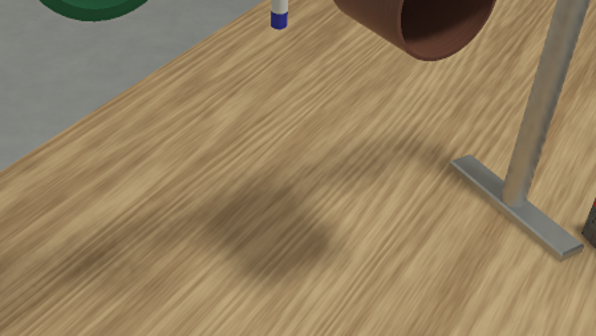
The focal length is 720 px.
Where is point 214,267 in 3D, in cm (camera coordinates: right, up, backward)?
(-7.9, -9.3, -67.9)

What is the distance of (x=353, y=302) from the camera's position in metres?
0.658

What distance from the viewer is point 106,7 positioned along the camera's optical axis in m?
0.395

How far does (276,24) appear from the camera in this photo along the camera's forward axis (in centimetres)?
46.1

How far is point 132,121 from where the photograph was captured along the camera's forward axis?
0.851 metres

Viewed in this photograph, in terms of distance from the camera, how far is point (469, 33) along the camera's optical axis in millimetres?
515

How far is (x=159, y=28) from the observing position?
7.729 ft

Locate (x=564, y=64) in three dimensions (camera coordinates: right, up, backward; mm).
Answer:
(233, 92, -646)

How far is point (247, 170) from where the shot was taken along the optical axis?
79.2 cm

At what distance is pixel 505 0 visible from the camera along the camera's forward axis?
1.155 metres

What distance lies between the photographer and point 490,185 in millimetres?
778
